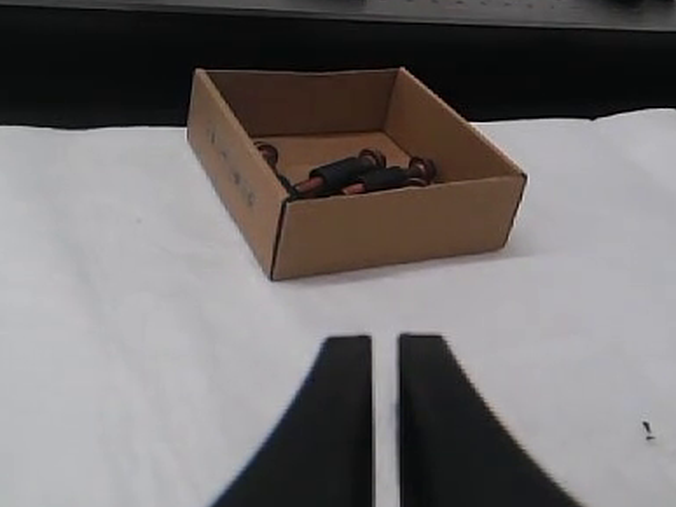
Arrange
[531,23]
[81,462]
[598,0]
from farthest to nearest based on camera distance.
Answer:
1. [598,0]
2. [531,23]
3. [81,462]

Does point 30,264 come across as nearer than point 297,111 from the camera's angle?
Yes

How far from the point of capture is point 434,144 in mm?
551

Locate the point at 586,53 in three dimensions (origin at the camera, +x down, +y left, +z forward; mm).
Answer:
(-170, -212, 717)

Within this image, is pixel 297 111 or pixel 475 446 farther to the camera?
pixel 297 111

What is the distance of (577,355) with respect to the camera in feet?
1.420

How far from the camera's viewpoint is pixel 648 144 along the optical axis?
2.163 feet

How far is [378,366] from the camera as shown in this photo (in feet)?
1.303

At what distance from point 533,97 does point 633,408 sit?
0.376 metres

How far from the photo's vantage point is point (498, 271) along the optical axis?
482 mm

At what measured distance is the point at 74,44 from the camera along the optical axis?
54.7 cm

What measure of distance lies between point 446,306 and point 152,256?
150mm

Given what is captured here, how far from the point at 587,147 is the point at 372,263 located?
0.888ft

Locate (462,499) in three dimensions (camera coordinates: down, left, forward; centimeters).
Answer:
(2.2, -1.1, 7.9)

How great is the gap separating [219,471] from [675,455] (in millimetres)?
199

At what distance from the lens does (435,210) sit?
45.2cm

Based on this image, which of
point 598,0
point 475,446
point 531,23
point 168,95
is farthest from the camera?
point 598,0

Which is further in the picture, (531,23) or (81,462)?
(531,23)

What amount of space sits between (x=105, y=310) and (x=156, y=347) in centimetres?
3.3

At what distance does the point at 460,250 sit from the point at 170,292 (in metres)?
0.163

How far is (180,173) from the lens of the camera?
505mm

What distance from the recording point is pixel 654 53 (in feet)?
2.455

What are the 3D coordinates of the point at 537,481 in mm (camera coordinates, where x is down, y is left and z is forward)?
(21, -18, 82)
